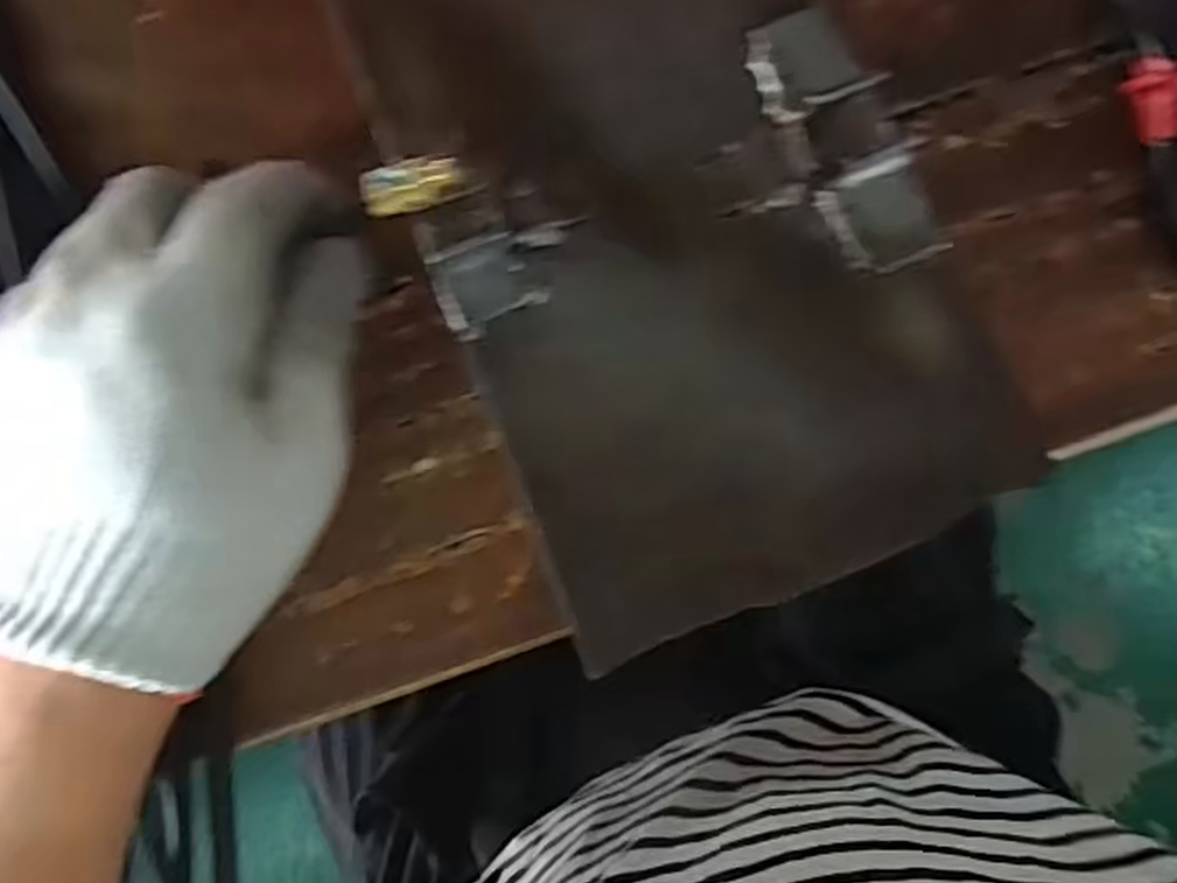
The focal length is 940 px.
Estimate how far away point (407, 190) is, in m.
0.259
